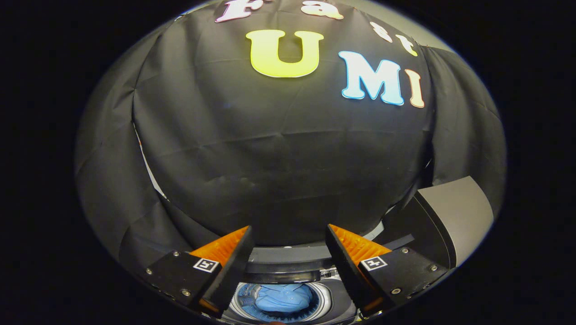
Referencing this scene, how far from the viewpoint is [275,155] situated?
1.964ft

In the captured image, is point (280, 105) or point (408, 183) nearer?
point (280, 105)

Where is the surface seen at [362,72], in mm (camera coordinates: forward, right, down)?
(491, 333, -473)

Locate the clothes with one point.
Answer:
(284, 297)

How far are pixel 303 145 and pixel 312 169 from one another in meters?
0.13

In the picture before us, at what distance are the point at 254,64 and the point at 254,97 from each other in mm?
164

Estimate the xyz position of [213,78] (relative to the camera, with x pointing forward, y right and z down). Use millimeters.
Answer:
(406, -273, -354)

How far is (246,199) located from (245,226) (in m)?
0.21

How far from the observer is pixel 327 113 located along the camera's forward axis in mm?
565

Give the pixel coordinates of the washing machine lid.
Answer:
(285, 277)

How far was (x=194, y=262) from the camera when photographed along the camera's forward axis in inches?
2.24

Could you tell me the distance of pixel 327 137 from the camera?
0.61m

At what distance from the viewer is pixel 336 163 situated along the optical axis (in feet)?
2.17

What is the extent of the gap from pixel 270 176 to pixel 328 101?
0.43 meters

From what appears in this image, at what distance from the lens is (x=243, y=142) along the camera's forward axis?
54.5 cm

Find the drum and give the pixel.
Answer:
[245,299]

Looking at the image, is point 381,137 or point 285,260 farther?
point 381,137

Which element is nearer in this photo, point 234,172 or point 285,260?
point 285,260

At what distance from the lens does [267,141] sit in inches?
22.37

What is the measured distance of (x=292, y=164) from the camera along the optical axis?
2.060 feet
